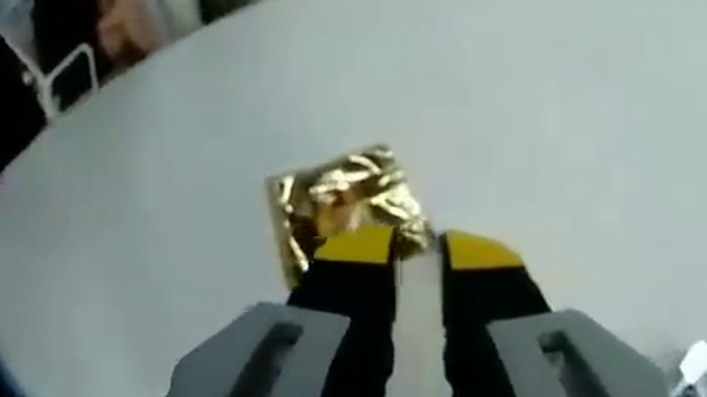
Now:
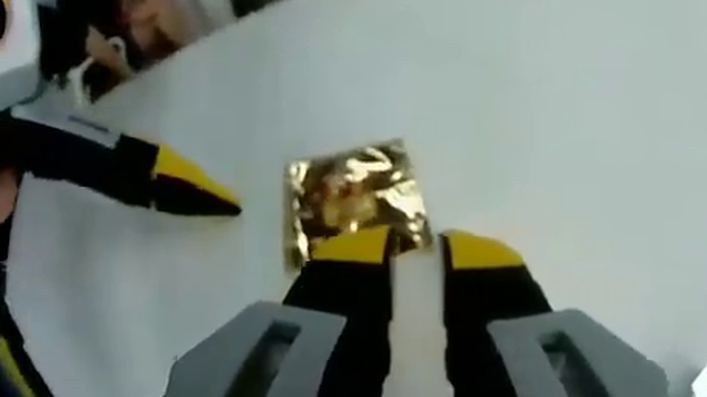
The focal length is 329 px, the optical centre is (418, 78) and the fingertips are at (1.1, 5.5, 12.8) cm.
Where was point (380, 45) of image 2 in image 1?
[350, 48]
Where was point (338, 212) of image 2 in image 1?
[331, 223]
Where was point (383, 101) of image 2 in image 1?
[360, 105]
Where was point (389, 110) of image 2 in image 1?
[367, 115]
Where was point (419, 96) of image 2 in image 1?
[395, 99]
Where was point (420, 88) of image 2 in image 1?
[395, 91]
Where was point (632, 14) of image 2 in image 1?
[598, 15]
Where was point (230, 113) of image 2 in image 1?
[206, 118]
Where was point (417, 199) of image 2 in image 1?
[411, 202]
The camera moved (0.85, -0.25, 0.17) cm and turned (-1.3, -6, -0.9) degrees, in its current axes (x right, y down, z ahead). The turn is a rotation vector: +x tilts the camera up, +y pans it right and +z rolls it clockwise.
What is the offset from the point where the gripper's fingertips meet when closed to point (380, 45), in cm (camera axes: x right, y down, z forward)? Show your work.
Same point in image 1: (350, 48)
Lens distortion: small
Without the rotation = (350, 48) rotated by (1.3, 6, 0.9) degrees = (386, 40)
Parallax in x = 386 - 380 = 6 px, too small to triangulate
Estimated depth ≈ 24.4 cm
Right of the camera = (x - centre x) × depth / focal length = (380 - 418) × 24.4 / 329 = -2.8 cm
Down from the camera = (y - centre y) × depth / focal length = (45 - 78) × 24.4 / 329 = -2.4 cm
From the fingertips = (right, down, depth) - fingertips = (-2.8, -2.4, 24.4) - (1.1, 5.5, 12.8) = (-3.9, -7.9, 11.6) cm
Is that point where the fingertips would close? no
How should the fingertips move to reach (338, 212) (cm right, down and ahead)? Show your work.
Same point in image 1: (331, 223)
Lens distortion: too large to triangulate
Estimated depth ≈ 13.4 cm
Right of the camera ≈ -3.5 cm
Down from the camera ≈ 5.9 cm
From the fingertips = (right, down, depth) - fingertips = (-3.5, 5.9, 13.4) - (1.1, 5.5, 12.8) = (-4.6, 0.4, 0.6) cm
Is that point where the fingertips would close? maybe
